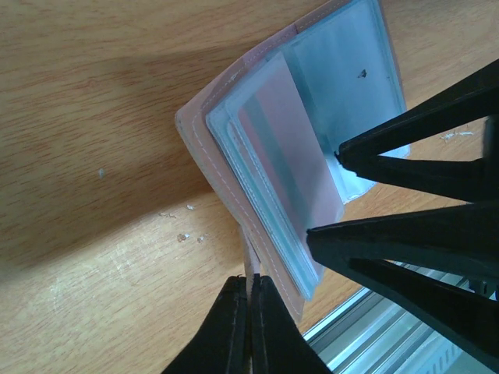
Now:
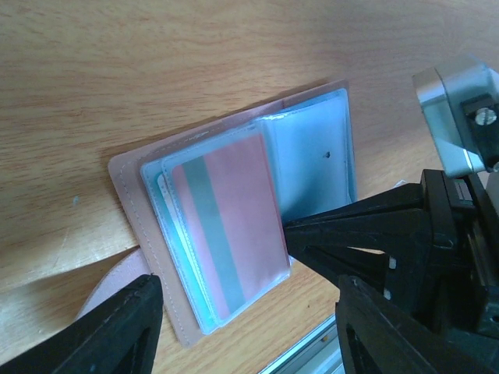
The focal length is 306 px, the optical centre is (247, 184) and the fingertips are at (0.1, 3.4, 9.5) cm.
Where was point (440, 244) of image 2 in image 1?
out of view
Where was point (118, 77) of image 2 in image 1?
[119, 39]
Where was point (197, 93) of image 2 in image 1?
[207, 42]
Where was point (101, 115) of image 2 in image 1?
[110, 83]
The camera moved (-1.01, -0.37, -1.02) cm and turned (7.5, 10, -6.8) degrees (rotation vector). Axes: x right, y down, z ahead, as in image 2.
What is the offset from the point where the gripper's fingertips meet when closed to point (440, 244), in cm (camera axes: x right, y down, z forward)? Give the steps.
Match in image 1: out of view, so can't triangulate
Estimated depth ≈ 12.2 cm
Right of the camera = (x − centre x) × depth / focal length = (440 − 247) × 12.2 / 306 = 7.7 cm
Down from the camera = (y − centre y) × depth / focal length = (244 − 184) × 12.2 / 306 = 2.4 cm
From the fingertips = (right, down, depth) − fingertips = (7.7, 2.4, 12.2) − (0.1, 3.4, 9.5) = (7.6, -1.0, 2.7) cm
Between the fingers? no
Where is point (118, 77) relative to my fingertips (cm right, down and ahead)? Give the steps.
Match in image 1: (119, 39)
Lens distortion: small
Corrected for the turn = (119, 39) rotated by (-7.5, -10, 6.8) degrees = (78, 58)
Disparity in x = 78 − 118 = -40 px
Pixels from centre = 78 − 247 = -169 px
Depth = (focal length × move right − pixels from centre × move ahead) / disparity = (306 × (-1.01) − (-169) × (-1.02)) / (-40) = (-309.06 − 172.38) / (-40) = -481.44 / (-40) = 12.0 cm
Right of the camera = (x − centre x) × depth / focal length = (118 − 247) × 12.0 / 306 = -5.1 cm
Down from the camera = (y − centre y) × depth / focal length = (77 − 184) × 12.0 / 306 = -4.2 cm
From the fingertips = (right, down, depth) − fingertips = (-5.1, -4.2, 12.0) − (0.1, 3.4, 9.5) = (-5.2, -7.6, 2.5) cm
Between the fingers? no
